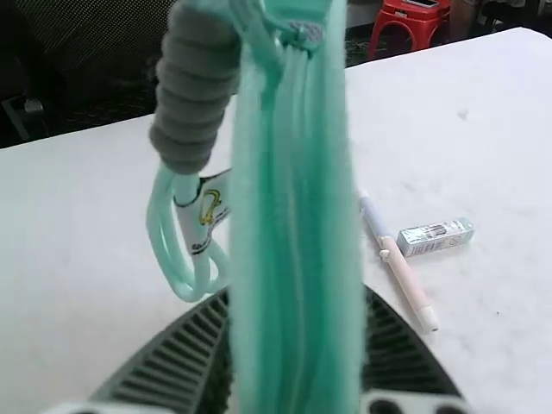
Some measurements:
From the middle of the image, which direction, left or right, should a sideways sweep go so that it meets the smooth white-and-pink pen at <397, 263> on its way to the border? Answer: right
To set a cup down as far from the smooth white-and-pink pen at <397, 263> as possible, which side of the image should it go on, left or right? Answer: left
